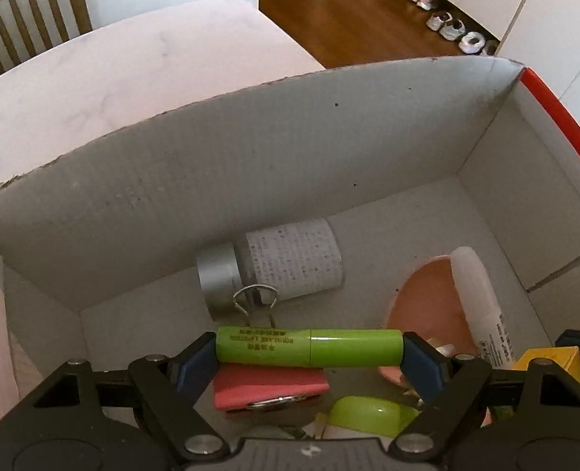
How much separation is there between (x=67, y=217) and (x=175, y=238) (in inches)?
2.29

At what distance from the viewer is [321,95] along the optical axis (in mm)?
134

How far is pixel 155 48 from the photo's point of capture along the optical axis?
298 mm

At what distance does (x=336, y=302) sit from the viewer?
0.648 ft

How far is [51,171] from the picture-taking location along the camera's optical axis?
0.104 meters

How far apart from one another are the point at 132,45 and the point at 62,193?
0.269m

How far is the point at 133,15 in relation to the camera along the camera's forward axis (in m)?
0.851

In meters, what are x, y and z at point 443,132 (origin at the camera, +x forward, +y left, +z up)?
(0.188, -0.087, 0.060)

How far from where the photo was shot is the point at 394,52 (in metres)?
1.529

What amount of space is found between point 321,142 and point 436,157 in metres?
0.093

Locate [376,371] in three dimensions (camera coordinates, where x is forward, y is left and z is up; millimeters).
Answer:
(181, -46, -74)

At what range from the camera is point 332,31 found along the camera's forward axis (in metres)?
1.574

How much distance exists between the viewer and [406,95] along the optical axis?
0.150 m

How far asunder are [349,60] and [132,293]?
1563mm

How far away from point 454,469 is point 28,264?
0.169 m

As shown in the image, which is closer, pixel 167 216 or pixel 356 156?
pixel 167 216

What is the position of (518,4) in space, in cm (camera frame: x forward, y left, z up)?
(116.1, -104.2, 110.8)

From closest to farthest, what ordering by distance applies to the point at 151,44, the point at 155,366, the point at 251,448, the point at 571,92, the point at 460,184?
the point at 251,448 → the point at 155,366 → the point at 460,184 → the point at 151,44 → the point at 571,92

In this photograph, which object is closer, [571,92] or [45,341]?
[45,341]

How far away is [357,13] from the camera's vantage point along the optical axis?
1.691m

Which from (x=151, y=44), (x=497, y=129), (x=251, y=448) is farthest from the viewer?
(x=151, y=44)

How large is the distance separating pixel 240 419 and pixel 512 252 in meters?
0.198
